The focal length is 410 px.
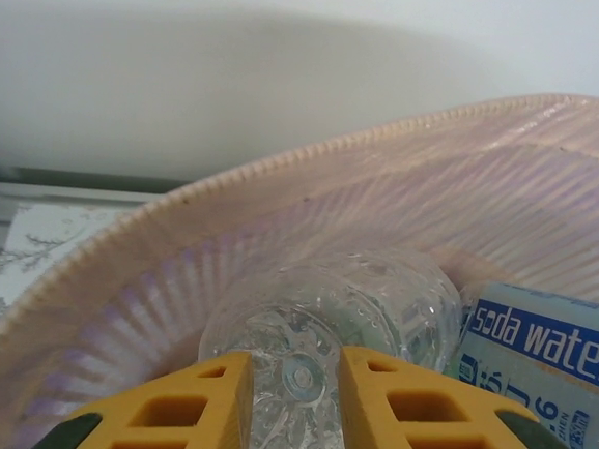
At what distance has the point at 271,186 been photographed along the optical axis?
0.357 ft

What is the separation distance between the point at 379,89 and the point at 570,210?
0.695 feet

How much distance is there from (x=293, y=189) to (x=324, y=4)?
20.8cm

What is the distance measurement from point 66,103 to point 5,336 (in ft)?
1.07

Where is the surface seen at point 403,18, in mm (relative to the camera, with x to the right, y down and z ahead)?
(72, -144, 281)

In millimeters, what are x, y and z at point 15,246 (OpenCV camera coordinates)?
(-266, 21, 372)

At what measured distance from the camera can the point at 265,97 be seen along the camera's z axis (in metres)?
0.35

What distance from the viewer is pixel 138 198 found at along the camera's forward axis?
40.2 cm

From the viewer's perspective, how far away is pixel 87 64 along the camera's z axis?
305mm

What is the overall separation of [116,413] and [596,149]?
158 mm

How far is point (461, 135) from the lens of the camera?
123mm

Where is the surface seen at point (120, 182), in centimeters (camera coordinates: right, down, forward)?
(-19.9, -4.7, 44.7)

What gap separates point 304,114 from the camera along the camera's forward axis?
0.36 metres

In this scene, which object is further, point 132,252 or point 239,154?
point 239,154

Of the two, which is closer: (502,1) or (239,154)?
(502,1)

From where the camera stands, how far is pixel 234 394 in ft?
0.24

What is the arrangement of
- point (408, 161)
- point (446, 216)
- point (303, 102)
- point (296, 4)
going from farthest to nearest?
1. point (303, 102)
2. point (296, 4)
3. point (446, 216)
4. point (408, 161)

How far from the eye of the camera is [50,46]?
289 mm

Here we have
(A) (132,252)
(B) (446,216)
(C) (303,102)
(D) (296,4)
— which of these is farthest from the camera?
(C) (303,102)

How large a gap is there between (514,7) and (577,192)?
18.6cm

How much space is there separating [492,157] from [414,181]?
2.6 cm

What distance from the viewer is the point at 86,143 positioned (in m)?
0.39

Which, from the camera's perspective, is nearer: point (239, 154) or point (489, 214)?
point (489, 214)
